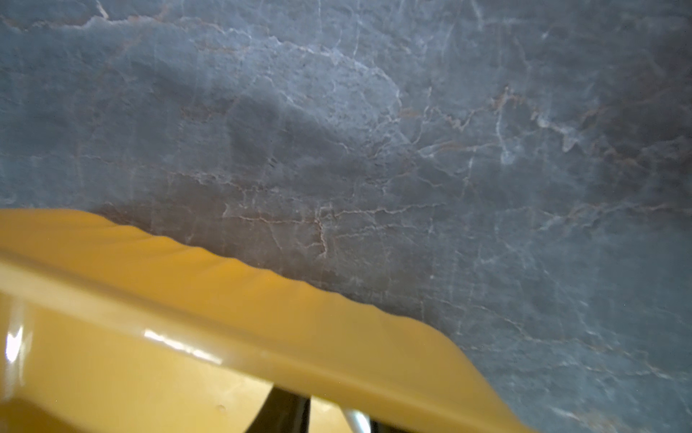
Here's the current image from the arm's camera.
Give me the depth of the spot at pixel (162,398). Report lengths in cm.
11.8
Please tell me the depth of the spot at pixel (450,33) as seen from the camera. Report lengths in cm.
9.9
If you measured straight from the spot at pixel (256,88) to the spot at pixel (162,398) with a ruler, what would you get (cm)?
14.4
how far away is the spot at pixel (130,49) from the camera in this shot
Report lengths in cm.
10.6
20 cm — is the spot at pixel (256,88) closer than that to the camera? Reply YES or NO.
YES
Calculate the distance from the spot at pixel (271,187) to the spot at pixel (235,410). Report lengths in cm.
10.2
